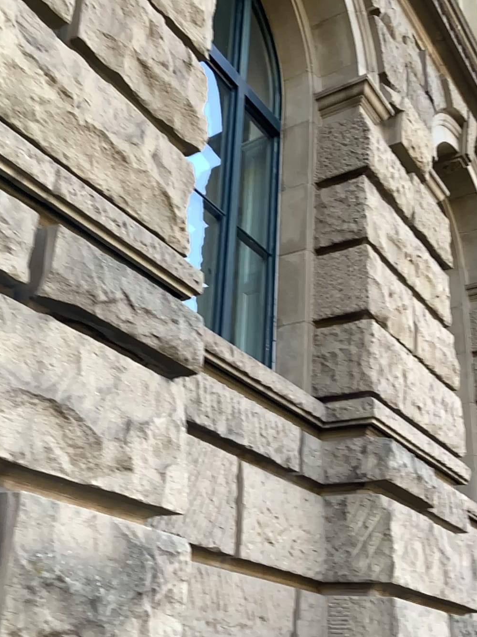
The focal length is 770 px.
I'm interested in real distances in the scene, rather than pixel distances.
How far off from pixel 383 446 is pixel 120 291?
7.35 feet

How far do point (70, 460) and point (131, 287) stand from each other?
0.72 meters

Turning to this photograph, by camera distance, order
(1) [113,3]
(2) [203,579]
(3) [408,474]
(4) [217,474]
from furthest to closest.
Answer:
1. (3) [408,474]
2. (4) [217,474]
3. (2) [203,579]
4. (1) [113,3]

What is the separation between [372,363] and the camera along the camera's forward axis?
182 inches

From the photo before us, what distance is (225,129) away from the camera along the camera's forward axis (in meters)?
4.73

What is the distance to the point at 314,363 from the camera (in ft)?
14.6

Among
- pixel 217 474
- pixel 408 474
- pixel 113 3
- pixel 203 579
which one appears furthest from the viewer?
pixel 408 474

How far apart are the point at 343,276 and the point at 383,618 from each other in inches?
77.7

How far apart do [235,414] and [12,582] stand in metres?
1.91

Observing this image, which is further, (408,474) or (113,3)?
(408,474)

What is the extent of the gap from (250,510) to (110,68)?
2.10 meters

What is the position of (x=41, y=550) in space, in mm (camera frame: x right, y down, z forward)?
(-517, 609, 1994)

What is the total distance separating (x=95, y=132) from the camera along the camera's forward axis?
8.82ft

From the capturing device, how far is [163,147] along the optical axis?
314cm

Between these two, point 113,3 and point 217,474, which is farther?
point 217,474

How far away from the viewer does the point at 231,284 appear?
449 centimetres

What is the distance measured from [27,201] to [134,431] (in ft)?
2.63

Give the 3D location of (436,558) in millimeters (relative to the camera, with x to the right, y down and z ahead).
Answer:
(1263, 1521, 4892)

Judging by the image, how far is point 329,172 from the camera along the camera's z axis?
4.99m

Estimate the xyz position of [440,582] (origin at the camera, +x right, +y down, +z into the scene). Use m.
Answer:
(1.29, 1.69, 4.91)

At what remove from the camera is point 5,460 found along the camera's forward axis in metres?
2.05

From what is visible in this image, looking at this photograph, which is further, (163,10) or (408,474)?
(408,474)

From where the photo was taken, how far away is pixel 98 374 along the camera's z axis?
94.3 inches
